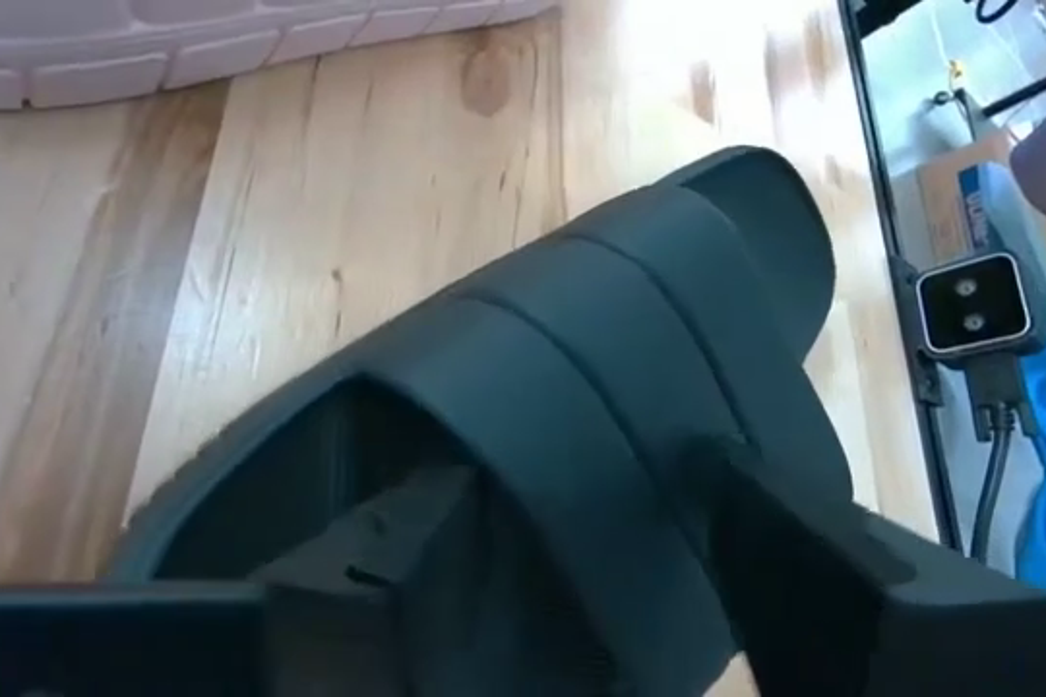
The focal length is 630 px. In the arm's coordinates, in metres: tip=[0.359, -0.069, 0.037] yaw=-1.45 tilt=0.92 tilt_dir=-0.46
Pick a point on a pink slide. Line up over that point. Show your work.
Pink slide: at (22, 55)
Spot straight below the gripper: (606, 463)
Error right in the picture ≈ -0.098 m
Error up in the picture ≈ 0.063 m
Picture right, in the arm's axes = (cos(yaw), sin(yaw)) = (cos(-1.45), sin(-1.45)) = (0.121, -0.993)
Picture up, in the arm's axes = (-sin(yaw), cos(yaw)) = (0.993, 0.121)
Move = error right * picture right + error up * picture up = -0.098 * (0.121, -0.993) + 0.063 * (0.993, 0.121) = (0.051, 0.105) m
New position = tip + move = (0.359, -0.069) + (0.051, 0.105) = (0.410, 0.036) m
Length of the move = sqrt(0.051^2 + 0.105^2) = 0.117 m
Lined up before moving (within 0.02 m)? 0.117 >= 0.02, so no
